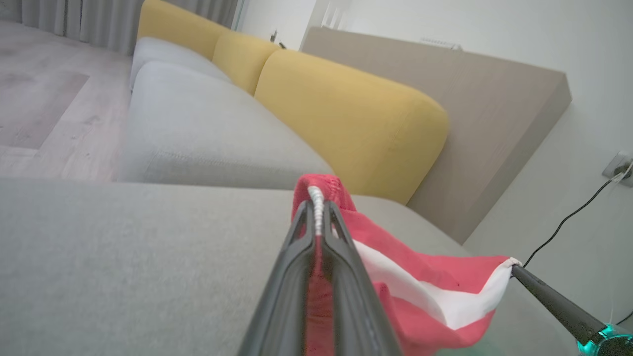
The surface at (x=568, y=22) sits 82.6 centimetres from the camera.
Of the two, the surface at (x=470, y=61) and the surface at (x=173, y=43), the one nearest the camera is the surface at (x=470, y=61).
Of the surface at (x=425, y=131) and the surface at (x=65, y=242), nearest the camera position is the surface at (x=65, y=242).
The surface at (x=97, y=124) lies at roughly 110.6 centimetres from the camera.
The distance between the lens and the surface at (x=421, y=95) is 76.1 centimetres.
